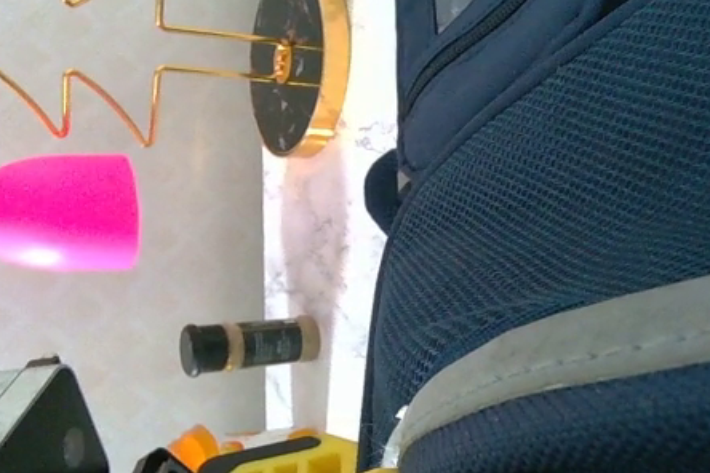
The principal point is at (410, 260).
Identify the small dark bottle and give its position relative to the camera as x, y, z in mm, using the axes x right, y down, z forward. -> -108, 66, 508
